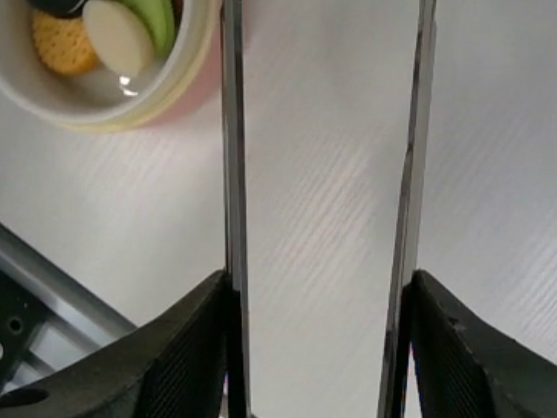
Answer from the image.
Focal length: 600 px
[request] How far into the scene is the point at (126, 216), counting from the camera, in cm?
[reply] 33.1
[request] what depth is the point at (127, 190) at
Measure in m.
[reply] 0.329
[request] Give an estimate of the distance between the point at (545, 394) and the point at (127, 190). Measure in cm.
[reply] 28.1
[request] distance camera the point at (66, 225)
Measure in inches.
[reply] 13.4
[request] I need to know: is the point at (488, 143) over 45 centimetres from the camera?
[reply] No
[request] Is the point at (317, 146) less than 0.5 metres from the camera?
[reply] Yes
